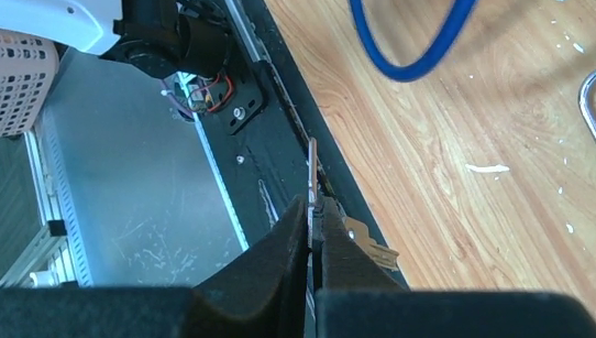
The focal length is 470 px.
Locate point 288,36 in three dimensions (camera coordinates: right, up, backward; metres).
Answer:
(-0.009, 0.140, -0.498)

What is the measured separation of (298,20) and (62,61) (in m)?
0.559

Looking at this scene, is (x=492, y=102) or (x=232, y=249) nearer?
(x=492, y=102)

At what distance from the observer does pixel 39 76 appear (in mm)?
807

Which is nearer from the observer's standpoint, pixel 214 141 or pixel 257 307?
pixel 257 307

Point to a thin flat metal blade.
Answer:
[312, 173]

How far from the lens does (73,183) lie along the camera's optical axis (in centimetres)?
81.8

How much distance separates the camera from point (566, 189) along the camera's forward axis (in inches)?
12.46

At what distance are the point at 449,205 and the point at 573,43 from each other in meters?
0.150

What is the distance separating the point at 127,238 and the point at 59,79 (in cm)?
35.6

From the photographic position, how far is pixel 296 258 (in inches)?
3.84

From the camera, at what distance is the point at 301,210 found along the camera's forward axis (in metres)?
0.131

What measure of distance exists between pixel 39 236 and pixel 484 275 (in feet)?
2.494

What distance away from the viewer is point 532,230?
13.04 inches

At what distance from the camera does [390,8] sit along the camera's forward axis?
0.414 meters

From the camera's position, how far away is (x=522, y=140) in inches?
13.25

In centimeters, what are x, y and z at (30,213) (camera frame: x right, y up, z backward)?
(-165.7, -27.0, -307.8)

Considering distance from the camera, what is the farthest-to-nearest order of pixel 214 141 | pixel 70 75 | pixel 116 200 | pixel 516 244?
1. pixel 70 75
2. pixel 116 200
3. pixel 214 141
4. pixel 516 244
